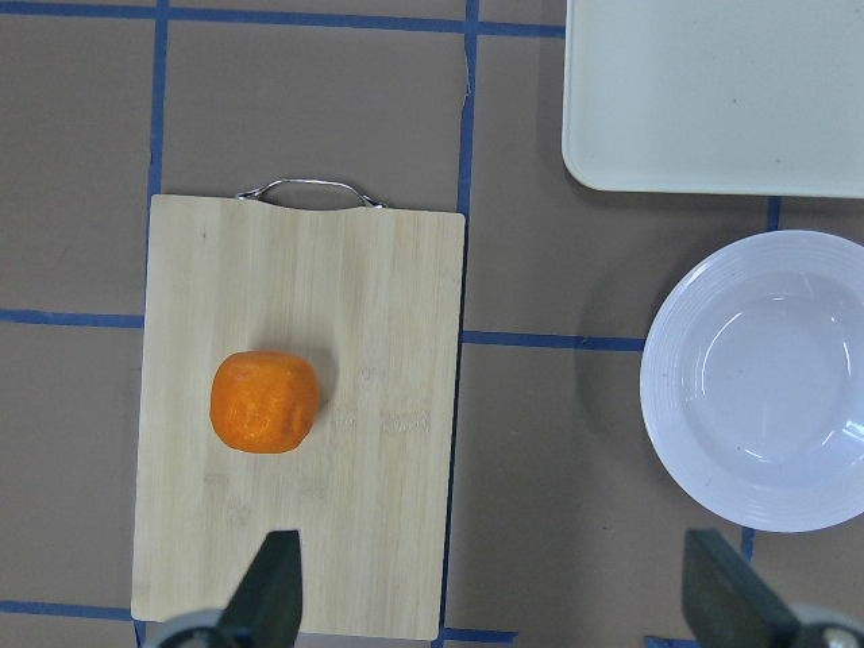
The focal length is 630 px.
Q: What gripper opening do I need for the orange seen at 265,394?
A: I'd put it at 7.3 centimeters.
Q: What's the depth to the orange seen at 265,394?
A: About 41.9 centimeters from the camera.
